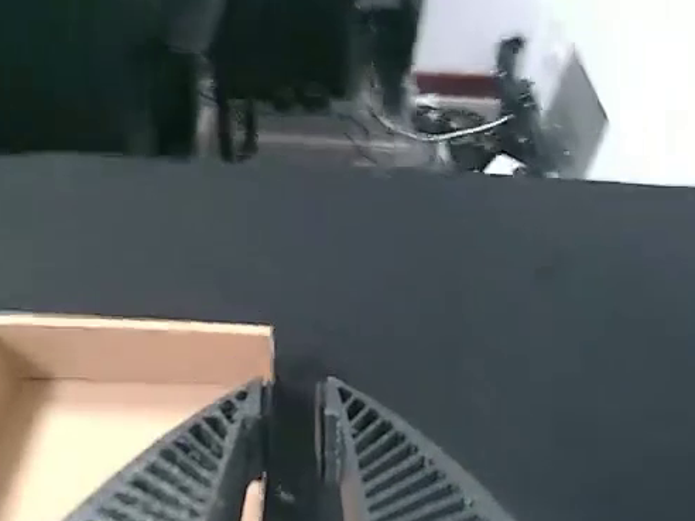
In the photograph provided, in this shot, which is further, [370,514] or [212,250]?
[212,250]

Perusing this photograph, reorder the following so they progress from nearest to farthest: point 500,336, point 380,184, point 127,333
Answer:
point 127,333 < point 500,336 < point 380,184

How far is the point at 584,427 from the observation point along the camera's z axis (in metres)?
0.35

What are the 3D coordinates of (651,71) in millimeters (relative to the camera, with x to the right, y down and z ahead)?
(418, -260, 917)

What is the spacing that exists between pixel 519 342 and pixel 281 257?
0.16m

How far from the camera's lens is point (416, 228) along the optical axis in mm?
438

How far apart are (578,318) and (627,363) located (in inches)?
1.48

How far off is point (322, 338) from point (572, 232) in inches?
7.51

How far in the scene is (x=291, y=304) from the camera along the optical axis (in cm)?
39.2

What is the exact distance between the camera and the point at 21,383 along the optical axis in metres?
0.34

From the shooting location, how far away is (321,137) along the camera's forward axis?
1519 mm

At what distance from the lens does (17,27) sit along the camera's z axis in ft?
2.05

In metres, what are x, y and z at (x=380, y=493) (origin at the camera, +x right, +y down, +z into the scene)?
(0.005, 0.035, 0.096)

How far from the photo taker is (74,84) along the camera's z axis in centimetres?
67.5

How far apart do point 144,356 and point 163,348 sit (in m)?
0.01

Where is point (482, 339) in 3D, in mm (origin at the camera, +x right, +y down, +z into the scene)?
(80, 47, 385)

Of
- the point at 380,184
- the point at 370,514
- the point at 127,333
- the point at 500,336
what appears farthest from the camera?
the point at 380,184

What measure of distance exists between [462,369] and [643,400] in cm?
10.1

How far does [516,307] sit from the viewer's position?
1.318 ft

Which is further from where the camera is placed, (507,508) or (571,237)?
(571,237)

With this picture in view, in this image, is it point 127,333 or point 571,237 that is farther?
point 571,237

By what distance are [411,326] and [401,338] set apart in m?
0.01

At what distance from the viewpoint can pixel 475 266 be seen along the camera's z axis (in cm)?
42.0
